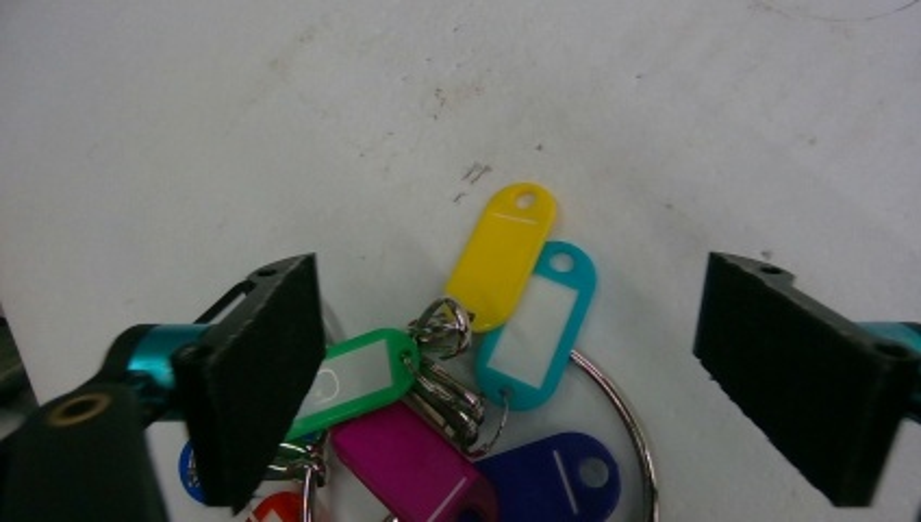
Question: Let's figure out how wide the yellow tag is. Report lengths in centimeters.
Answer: Somewhere near 2.0 centimetres.

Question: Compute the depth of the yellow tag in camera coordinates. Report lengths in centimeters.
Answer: It's roughly 12.9 centimetres from the lens.

